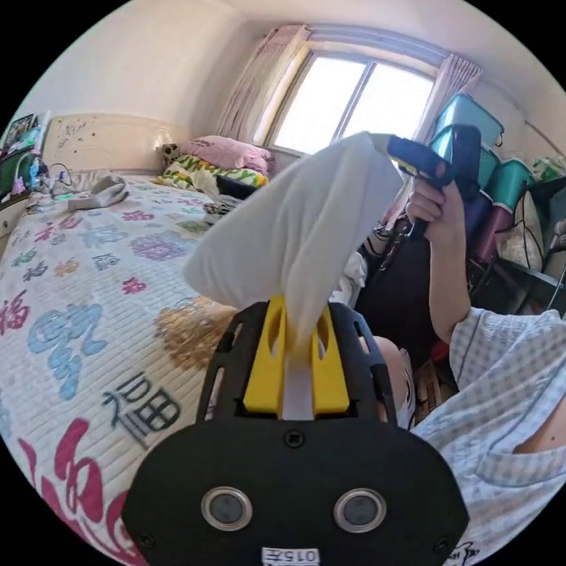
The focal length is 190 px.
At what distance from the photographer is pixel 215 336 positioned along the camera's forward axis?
262 mm

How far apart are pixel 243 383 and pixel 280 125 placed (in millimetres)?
2447

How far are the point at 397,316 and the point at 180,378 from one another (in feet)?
3.199

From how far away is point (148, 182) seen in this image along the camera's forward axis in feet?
3.744

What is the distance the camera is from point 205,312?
11.73 inches

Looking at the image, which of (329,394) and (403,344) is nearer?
(329,394)

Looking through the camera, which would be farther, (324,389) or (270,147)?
(270,147)

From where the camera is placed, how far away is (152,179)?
124.7 centimetres

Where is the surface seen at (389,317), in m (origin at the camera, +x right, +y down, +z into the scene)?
(0.559, 0.179, 0.873)

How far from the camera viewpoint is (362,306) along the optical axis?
38.23 inches

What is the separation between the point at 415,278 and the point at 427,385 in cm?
57.3

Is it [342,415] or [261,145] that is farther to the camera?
[261,145]

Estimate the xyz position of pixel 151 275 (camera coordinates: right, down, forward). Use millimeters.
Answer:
(-261, -16, 322)

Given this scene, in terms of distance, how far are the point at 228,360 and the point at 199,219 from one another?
72.8 cm

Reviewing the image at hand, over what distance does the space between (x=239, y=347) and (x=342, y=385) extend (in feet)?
0.157

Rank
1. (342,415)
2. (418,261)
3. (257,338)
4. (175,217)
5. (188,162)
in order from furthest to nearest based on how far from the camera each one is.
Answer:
(188,162), (418,261), (175,217), (257,338), (342,415)

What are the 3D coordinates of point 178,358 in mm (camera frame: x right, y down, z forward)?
(-137, 94, 210)

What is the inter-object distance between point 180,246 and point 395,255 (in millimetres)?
949

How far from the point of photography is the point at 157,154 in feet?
4.920

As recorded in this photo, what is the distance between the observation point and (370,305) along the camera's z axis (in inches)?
37.14

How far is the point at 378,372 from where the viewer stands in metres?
0.066

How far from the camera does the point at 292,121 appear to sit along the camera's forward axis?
5.448 ft

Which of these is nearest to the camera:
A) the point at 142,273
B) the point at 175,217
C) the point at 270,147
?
the point at 142,273
